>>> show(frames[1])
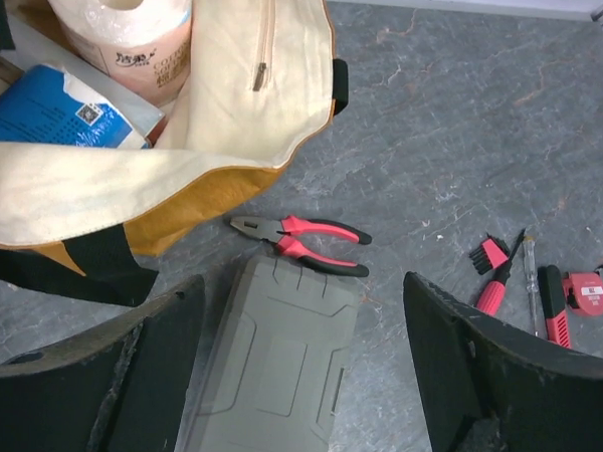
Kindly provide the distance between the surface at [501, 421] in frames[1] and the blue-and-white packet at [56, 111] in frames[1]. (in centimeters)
Roughly 33.1 cm in a straight line.
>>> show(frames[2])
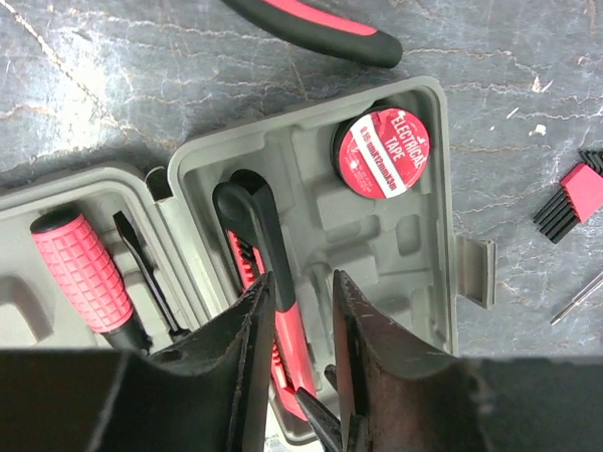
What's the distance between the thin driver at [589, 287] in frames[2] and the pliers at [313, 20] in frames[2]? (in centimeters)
About 27.7 cm, straight-line.
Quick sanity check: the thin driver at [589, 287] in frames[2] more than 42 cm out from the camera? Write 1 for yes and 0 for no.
0
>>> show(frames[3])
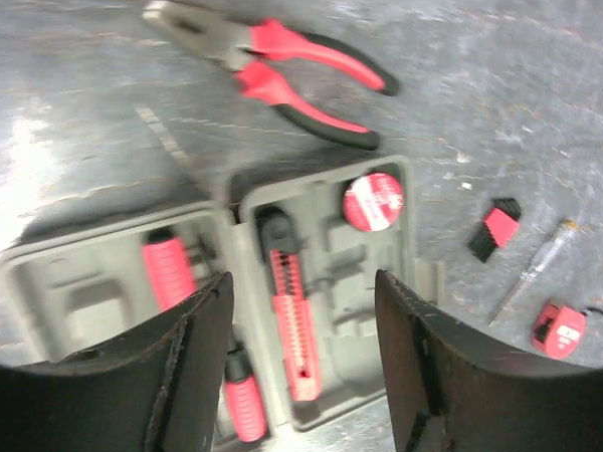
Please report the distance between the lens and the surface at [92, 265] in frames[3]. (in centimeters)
Approximately 23.4 cm.
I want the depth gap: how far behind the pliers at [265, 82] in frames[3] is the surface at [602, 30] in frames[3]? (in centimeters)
Just about 11.7 cm.
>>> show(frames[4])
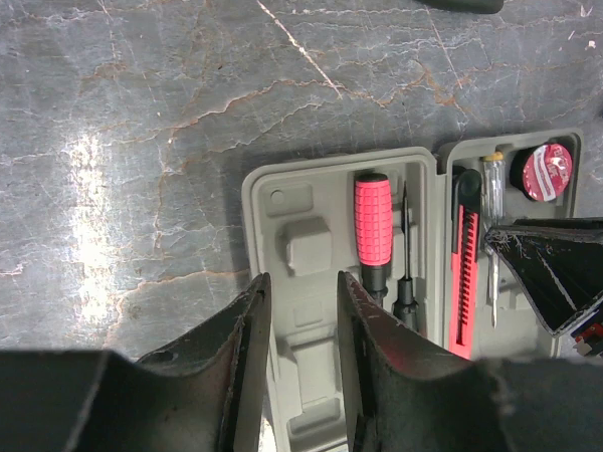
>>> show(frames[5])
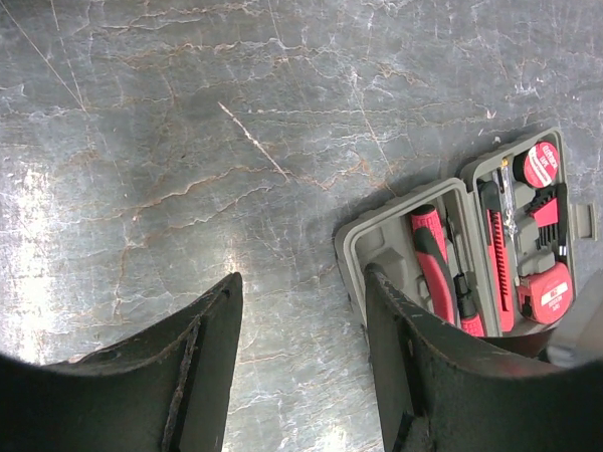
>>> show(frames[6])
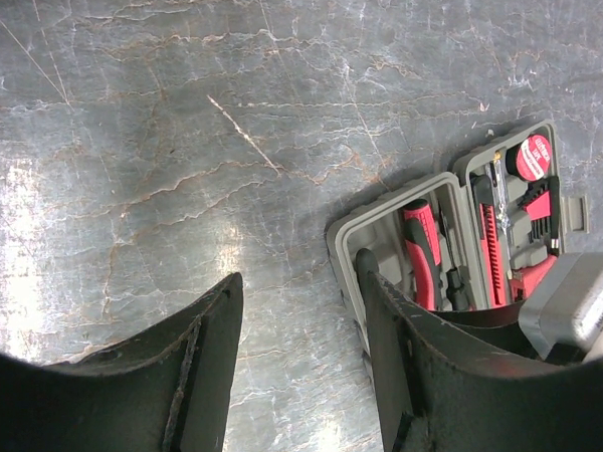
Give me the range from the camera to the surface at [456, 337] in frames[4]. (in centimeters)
That's 28.6 cm.
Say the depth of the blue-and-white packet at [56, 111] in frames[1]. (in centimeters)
Approximately 29.1 cm.
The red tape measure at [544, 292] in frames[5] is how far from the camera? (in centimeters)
Close to 38.1 cm.
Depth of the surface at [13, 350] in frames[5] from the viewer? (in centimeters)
Roughly 22.0 cm.
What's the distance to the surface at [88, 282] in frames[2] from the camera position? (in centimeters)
It's roughly 16.5 cm from the lens.
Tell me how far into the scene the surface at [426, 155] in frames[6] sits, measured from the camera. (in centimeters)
Looks like 32.6 cm.
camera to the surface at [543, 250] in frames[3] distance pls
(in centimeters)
39.2 cm.
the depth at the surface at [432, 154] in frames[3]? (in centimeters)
It's 30.7 cm away.
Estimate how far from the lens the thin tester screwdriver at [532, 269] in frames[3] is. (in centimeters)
Approximately 39.3 cm.
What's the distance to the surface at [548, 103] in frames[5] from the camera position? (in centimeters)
38.0 cm.
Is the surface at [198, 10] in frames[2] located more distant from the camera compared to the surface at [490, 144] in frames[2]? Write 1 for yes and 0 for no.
0
